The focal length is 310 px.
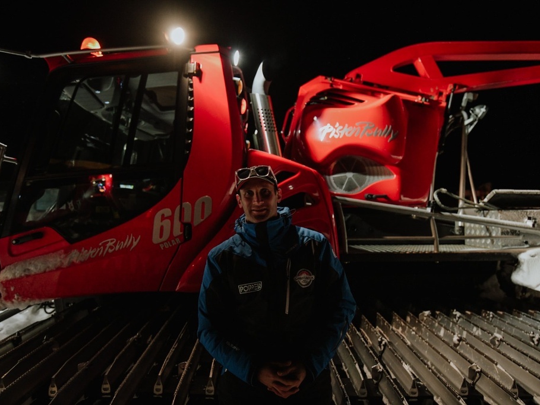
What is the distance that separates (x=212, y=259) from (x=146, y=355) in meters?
1.29

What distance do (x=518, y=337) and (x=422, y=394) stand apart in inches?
48.7

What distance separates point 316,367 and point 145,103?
7.47 ft

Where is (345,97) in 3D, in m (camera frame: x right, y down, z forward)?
(0.92, -1.29, 3.78)

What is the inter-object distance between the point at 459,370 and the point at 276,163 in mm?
1938

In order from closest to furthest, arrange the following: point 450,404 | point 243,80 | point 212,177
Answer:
point 450,404, point 212,177, point 243,80

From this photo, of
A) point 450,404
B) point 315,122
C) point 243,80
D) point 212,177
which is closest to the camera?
point 450,404

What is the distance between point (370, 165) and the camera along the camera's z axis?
142 inches

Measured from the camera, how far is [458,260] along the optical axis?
3.07 meters

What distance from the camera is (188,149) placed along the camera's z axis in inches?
94.1

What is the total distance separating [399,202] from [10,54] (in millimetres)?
3806

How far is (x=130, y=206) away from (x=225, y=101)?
1.13m

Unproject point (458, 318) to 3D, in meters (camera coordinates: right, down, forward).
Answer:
(1.69, 1.04, 2.82)

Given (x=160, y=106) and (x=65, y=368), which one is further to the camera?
(x=160, y=106)

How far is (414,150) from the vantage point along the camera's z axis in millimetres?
3612

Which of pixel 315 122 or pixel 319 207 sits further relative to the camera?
pixel 315 122

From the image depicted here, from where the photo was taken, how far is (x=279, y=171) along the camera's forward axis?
8.31ft

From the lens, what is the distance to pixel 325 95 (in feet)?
12.3

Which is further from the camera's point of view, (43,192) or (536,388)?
(43,192)

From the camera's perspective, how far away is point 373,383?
1999mm

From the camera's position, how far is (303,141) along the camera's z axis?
12.3 ft

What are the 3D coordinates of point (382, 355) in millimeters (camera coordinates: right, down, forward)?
(830, 1133, 2305)

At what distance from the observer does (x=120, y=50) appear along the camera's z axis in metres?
2.27
